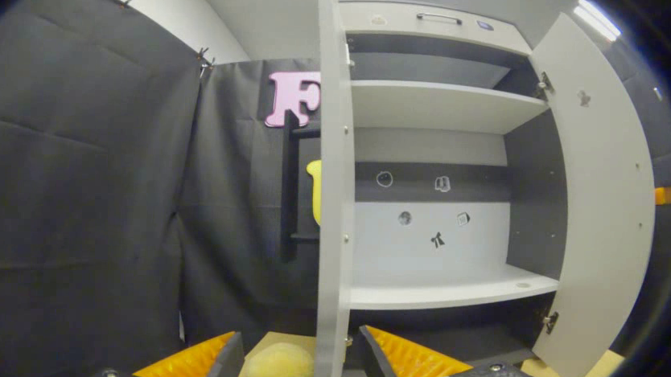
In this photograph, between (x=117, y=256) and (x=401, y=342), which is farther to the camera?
(x=117, y=256)

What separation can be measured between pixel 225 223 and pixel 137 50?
873 mm

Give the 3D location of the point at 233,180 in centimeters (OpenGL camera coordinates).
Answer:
(-38.5, 3.8, -92.4)

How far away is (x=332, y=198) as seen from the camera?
0.572ft

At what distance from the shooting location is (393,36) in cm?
49.9

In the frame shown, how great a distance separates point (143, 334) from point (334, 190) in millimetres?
919

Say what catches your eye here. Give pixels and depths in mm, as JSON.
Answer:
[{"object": "grey cabinet", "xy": [438, 152], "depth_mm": 728}]

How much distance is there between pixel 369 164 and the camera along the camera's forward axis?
74.2cm

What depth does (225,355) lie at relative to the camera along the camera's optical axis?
96 mm

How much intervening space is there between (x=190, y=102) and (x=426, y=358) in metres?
1.237

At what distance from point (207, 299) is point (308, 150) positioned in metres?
0.778

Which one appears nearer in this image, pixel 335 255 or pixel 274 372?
pixel 335 255

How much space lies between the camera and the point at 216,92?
1.022m

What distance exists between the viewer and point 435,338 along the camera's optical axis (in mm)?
570

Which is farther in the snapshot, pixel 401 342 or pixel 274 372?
pixel 274 372

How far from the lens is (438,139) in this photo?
732 mm

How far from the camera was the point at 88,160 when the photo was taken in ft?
1.559

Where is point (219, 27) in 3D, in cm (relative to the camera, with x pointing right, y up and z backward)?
(-102.8, 179.7, -183.2)
